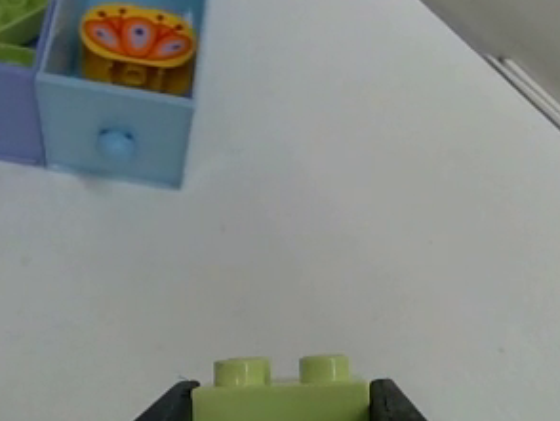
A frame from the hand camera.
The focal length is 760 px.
**Question:** Estimate the distance from the camera to the surface at (397, 126). [m] A rough figure will do. Answer in a sentence.
**Answer:** The distance from the camera to the surface at (397, 126) is 0.49 metres.

**Question:** Quick one: the surface at (442, 341) nearer the lens than the surface at (246, 420)? Answer yes or no.
**Answer:** no

**Question:** camera to the surface at (477, 200) distance pls
[m] A rough figure will do. Tell me briefly.
**Answer:** The depth of the surface at (477, 200) is 0.47 metres.

**Question:** What's the camera depth reading for the surface at (214, 218) (m)? A rough figure will do. Answer in a sentence.
**Answer:** The distance from the camera to the surface at (214, 218) is 0.43 metres.

**Question:** distance between the surface at (431, 292) and the surface at (214, 218) (m)? A rough figure will do. Answer in a sentence.
**Answer:** The straight-line distance between the surface at (431, 292) and the surface at (214, 218) is 0.13 metres.

**Question:** At what distance from the camera does the surface at (431, 292) appear (m)? A rough figure will do. Tell me briefly.
**Answer:** The surface at (431, 292) is at a depth of 0.43 metres.

